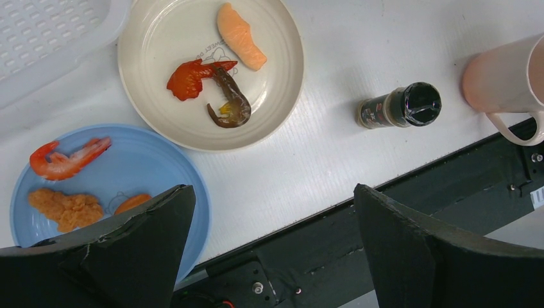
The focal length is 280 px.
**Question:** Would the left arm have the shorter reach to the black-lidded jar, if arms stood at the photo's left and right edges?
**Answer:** no

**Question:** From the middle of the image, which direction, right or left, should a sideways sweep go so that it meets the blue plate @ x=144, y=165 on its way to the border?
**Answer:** left

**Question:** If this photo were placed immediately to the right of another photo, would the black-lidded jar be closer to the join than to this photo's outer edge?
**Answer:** no

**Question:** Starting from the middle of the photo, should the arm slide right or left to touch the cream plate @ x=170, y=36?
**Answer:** left

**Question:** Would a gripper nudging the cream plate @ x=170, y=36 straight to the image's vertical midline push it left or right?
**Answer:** right

